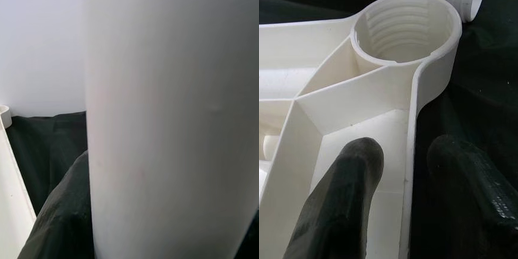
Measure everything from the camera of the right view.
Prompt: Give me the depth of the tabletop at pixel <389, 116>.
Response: 14.4 centimeters

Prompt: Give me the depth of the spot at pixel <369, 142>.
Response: 9.0 centimeters

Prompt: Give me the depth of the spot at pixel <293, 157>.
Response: 12.6 centimeters

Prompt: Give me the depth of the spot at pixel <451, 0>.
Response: 15.2 centimeters

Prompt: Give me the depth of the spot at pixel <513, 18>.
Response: 17.6 centimeters

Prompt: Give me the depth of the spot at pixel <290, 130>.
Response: 12.7 centimeters

